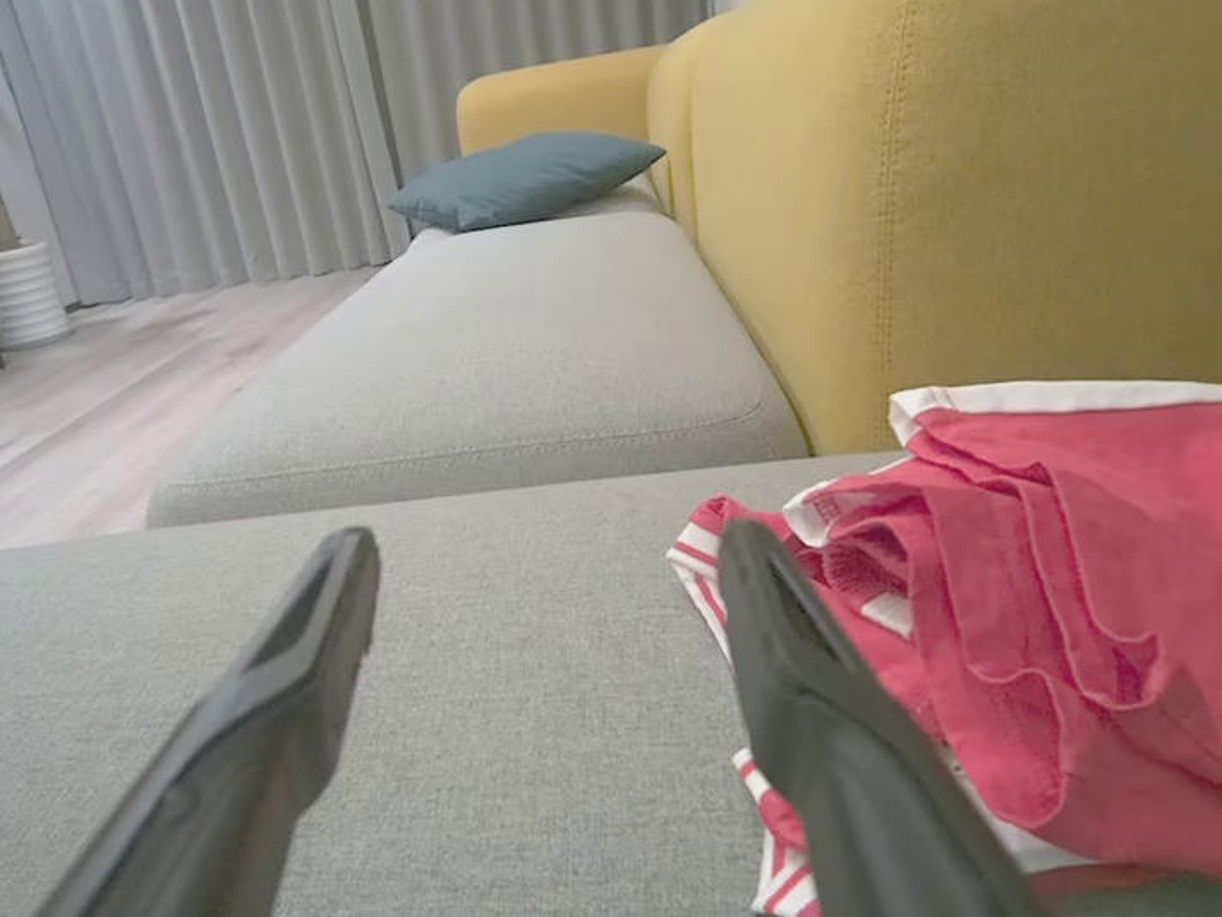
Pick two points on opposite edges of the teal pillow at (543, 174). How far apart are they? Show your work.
True span ≈ 54.6 cm
Edge pixels: (408, 217), (645, 142)
Span in the image = √((645 − 408)² + (217 − 142)²) = 249 px
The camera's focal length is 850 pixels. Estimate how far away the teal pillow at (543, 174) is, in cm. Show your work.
Depth = focal length × true span ÷ span in the image = 850 × 54.6 ÷ 249 = 186.4 cm
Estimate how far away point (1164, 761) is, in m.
0.177
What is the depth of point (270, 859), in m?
0.075
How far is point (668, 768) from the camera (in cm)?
25.7
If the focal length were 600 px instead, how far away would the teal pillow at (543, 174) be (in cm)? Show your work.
Depth = focal length × true span ÷ span in the image = 600 × 54.6 ÷ 249 = 131.6 cm
